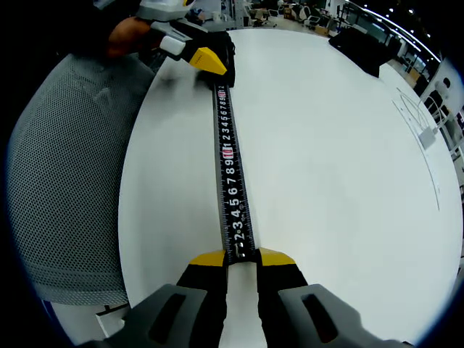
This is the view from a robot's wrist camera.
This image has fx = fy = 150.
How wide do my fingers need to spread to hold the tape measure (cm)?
2.3 cm
